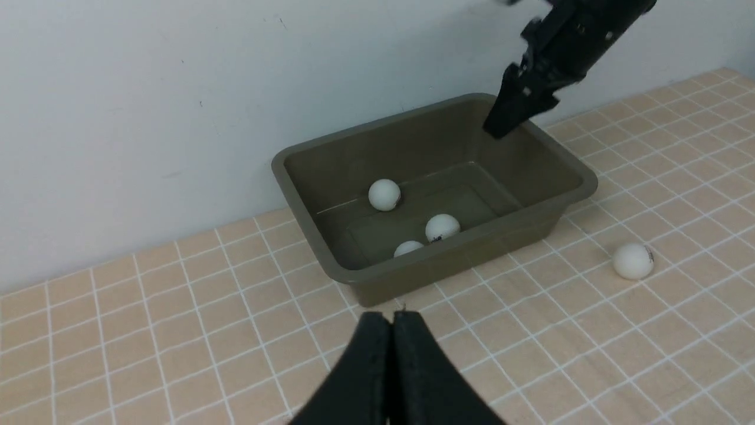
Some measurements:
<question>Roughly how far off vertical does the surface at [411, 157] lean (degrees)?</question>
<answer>3</answer>
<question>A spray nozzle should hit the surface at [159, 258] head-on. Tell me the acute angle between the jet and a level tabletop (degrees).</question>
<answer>90</answer>
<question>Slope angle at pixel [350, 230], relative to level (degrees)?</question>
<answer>0</answer>
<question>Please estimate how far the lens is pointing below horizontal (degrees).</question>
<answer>41</answer>
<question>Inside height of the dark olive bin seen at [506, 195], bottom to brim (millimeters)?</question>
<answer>94</answer>
